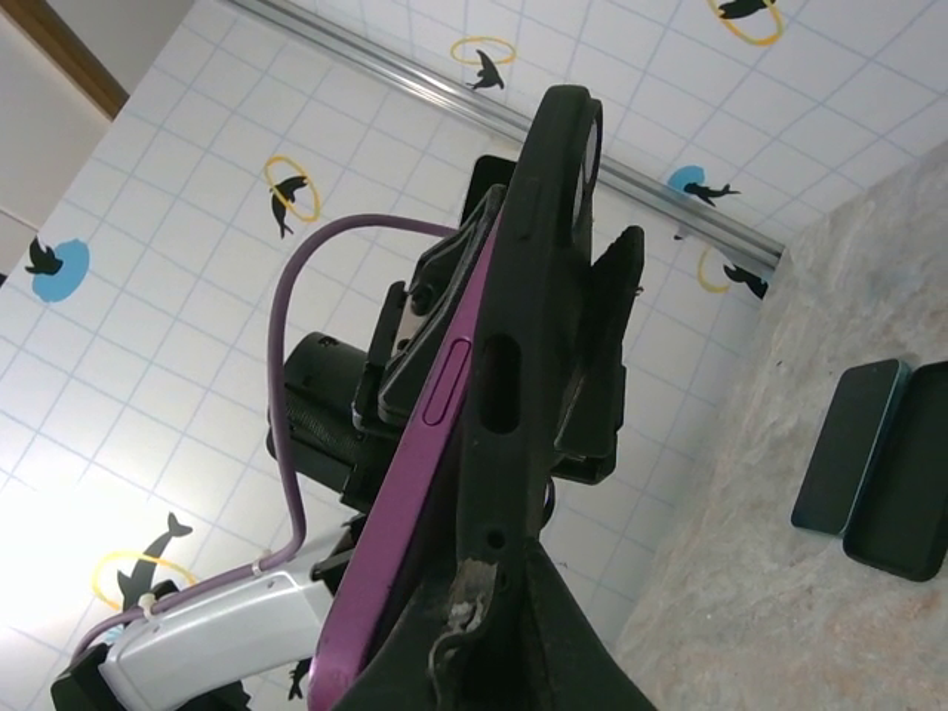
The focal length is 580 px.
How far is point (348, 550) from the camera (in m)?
0.32
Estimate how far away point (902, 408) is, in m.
0.42
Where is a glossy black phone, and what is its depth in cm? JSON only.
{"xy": [867, 396], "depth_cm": 45.4}
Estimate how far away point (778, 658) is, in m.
0.42
